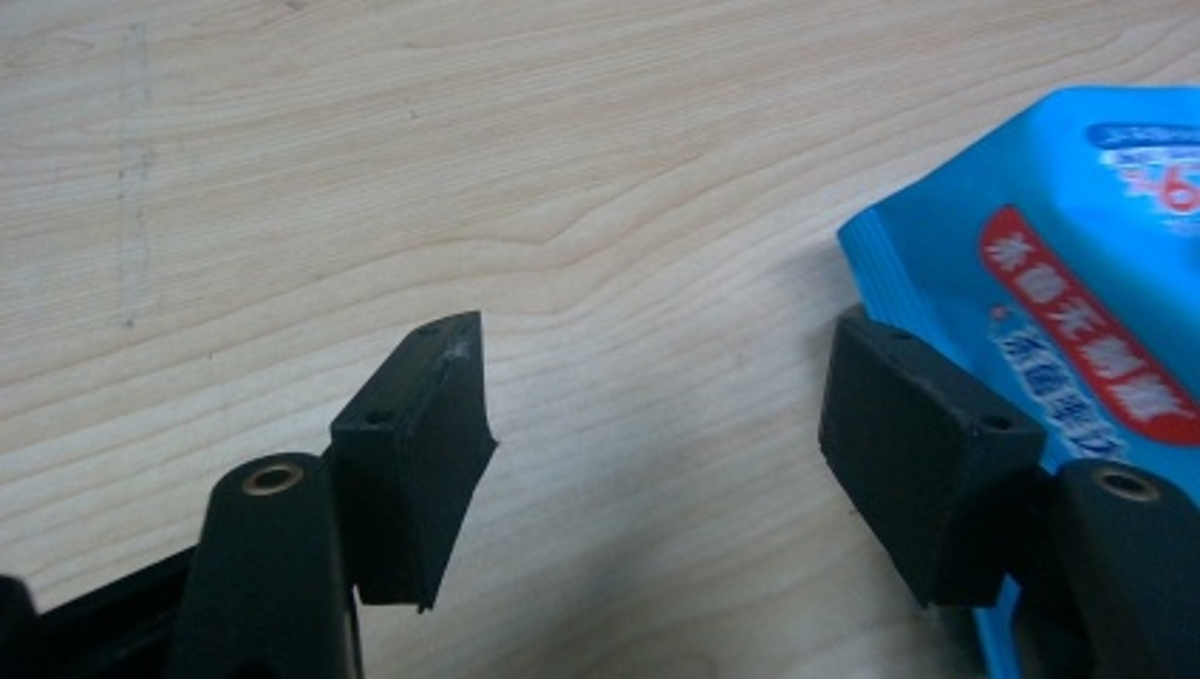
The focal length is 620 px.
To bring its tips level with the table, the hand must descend 0.041m.
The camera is 0.144m above the table.
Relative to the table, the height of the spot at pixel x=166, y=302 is 0.000m.
